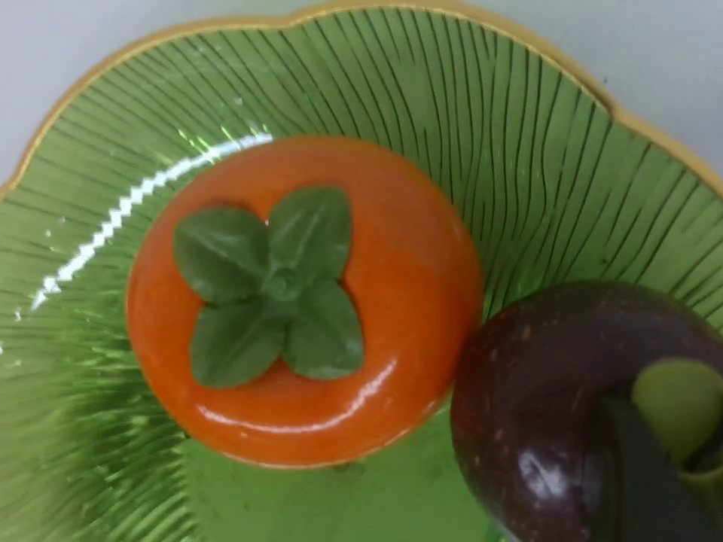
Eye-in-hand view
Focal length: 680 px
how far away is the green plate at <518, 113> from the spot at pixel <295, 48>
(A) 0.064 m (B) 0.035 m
A
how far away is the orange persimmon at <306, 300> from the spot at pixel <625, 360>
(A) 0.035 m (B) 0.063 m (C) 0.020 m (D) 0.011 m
B
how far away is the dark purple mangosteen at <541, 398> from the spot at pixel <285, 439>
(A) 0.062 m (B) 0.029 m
A
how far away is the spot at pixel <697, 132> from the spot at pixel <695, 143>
0.003 m.
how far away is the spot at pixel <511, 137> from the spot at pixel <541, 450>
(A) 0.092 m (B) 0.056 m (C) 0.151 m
A
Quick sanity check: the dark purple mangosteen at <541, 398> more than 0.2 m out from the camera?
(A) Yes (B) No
B
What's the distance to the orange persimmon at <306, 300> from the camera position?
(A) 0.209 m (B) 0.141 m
B
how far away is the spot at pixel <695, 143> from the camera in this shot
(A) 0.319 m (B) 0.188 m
B
